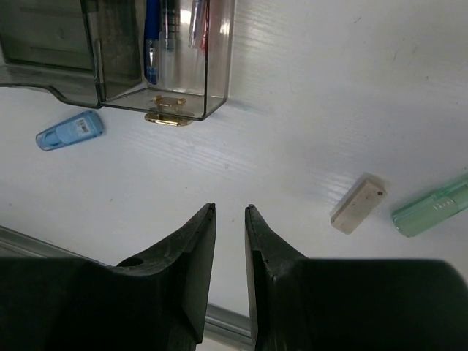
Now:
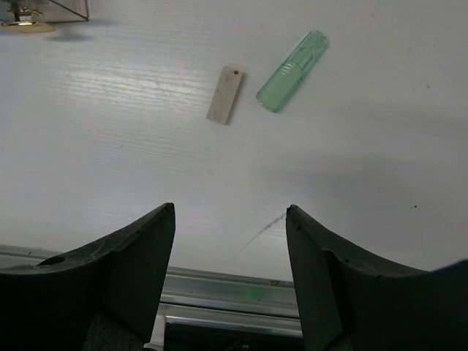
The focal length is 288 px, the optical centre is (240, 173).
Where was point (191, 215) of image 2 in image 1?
hidden
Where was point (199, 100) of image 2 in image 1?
[326, 201]
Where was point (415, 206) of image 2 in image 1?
out of view
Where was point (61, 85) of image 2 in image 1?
[182, 154]
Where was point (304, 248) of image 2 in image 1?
on the gripper
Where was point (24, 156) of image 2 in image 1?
[136, 205]
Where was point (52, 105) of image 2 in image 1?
[170, 170]
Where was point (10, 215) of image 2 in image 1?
[117, 246]
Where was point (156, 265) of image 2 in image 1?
on the gripper
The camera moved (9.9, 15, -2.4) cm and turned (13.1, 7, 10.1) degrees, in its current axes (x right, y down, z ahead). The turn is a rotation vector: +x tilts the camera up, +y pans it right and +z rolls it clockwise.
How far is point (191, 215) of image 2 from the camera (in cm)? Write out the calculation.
In image 1: hidden, so can't triangulate
Depth by eye ≈ 32.0 cm
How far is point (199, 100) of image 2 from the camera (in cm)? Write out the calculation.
In image 1: (326, 201)
Lens distortion: small
Corrected for the turn = (326, 201) rotated by (-13.1, -7, -10.1) degrees = (301, 255)
Shift in y = 255 - 100 = 155 px
Pixels from centre = 255 - 173 = 82 px
Depth = (focal length · move down - pixels from centre · move ahead) / shift = (288 · 15 - 82 · (-2.4)) / 155 = (4320 - (-196.8)) / 155 = 4516.8 / 155 = 29.1 cm
